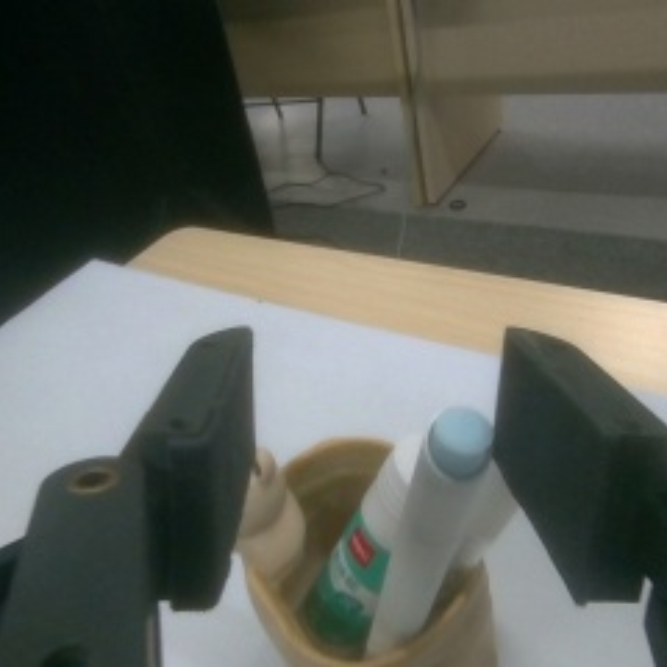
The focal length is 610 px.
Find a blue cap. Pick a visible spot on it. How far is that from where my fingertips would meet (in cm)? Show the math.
Where the fingertips would meet: at (369, 368), depth ≈ 11.2 cm
Blue cap: at (459, 434), depth ≈ 9.6 cm
Ahead = object depth − fingertip depth = 9.6 − 11.2 = -1.6 cm
Right of the fingertips ≈ 1.3 cm
Down from the fingertips ≈ 1.0 cm
Total distance = √(ahead² + right² + down²) = √((-1.6)² + 1.3² + 1.0²) = 2.3 cm
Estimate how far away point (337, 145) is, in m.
2.299
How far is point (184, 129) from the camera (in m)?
1.331
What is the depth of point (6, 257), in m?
1.172
